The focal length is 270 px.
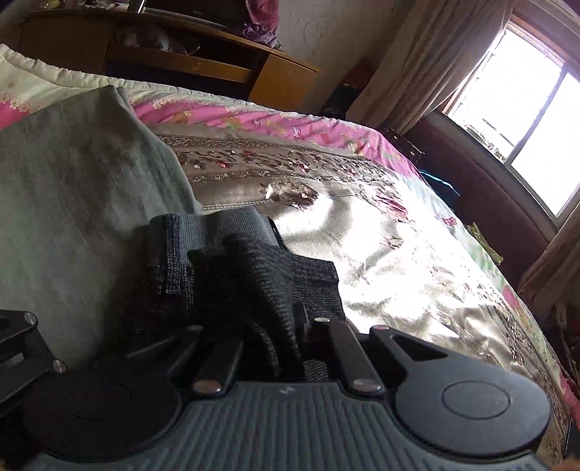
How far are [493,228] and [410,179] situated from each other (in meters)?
1.177

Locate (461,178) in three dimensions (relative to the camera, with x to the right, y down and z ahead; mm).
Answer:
(1271, -485, 1624)

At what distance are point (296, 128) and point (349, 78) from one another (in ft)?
5.904

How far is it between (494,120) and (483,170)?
1.854 ft

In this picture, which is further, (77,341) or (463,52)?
(463,52)

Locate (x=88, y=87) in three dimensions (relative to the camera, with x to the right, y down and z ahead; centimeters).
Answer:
(-39.0, -31.1, 35.6)

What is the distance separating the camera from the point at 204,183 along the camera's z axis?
1.033ft

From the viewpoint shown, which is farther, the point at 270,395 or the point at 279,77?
the point at 279,77

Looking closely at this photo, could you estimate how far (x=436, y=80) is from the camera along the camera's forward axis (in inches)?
60.31

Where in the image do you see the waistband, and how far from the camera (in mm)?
(221, 225), 196 mm

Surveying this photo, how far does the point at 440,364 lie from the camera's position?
2.38 inches

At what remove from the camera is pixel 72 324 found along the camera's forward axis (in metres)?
0.117

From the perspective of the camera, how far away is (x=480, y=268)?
2.135 feet

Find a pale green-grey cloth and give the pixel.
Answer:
(73,188)

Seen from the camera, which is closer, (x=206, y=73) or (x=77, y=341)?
(x=77, y=341)

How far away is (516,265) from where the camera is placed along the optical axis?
140.4 centimetres

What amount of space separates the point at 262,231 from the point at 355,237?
0.762 feet

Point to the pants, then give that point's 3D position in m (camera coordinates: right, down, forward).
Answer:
(261, 275), at (-0.010, 0.012, 0.107)

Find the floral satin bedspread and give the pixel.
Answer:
(381, 236)

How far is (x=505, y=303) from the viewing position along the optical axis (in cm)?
58.3

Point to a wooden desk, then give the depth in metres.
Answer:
[203,69], 0.843 metres

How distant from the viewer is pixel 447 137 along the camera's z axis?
5.566 feet
